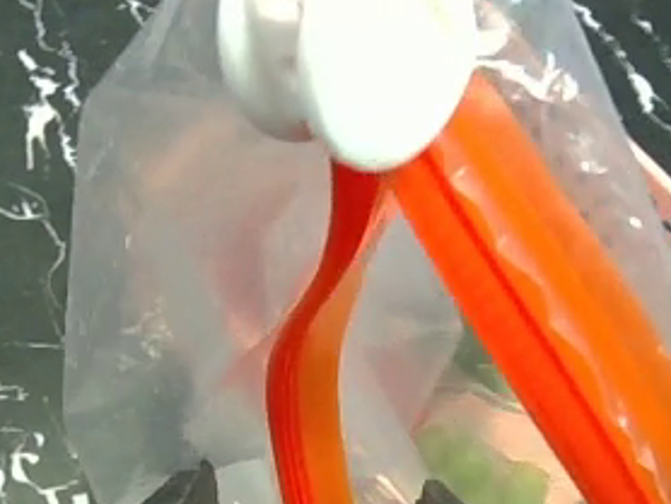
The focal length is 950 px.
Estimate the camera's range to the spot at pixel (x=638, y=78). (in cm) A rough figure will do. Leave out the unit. 59
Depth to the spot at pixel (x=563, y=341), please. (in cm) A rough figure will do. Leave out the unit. 10
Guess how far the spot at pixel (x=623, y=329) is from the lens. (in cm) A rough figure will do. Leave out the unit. 10
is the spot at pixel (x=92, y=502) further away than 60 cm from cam no
